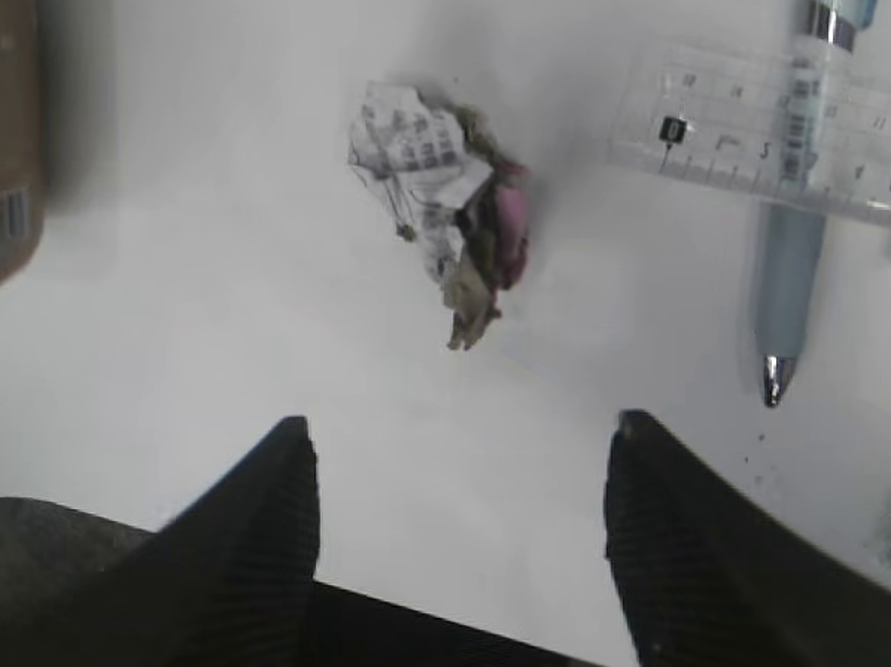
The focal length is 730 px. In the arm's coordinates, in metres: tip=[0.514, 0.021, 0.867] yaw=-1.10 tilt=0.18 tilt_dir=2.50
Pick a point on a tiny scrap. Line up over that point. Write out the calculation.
Tiny scrap: at (429, 161)
Going straight down, the gripper lands at: (483, 314)
Offset right in the picture ~ -0.017 m
Offset up in the picture ~ 0.022 m
Picture right, in the arm's axes = (cos(yaw), sin(yaw)) = (cos(-1.10), sin(-1.10)) = (0.454, -0.891)
Picture up, in the arm's axes = (-sin(yaw), cos(yaw)) = (0.891, 0.454)
Move = offset right * picture right + offset up * picture up = -0.017 * (0.454, -0.891) + 0.022 * (0.891, 0.454) = (0.012, 0.025) m
New position = tip + move = (0.514, 0.021) + (0.012, 0.025) = (0.526, 0.046) m
Length of the move = sqrt(0.012**2 + 0.025**2) = 0.028 m
Already lined up (within 0.02 m)? 0.028 >= 0.02, so no
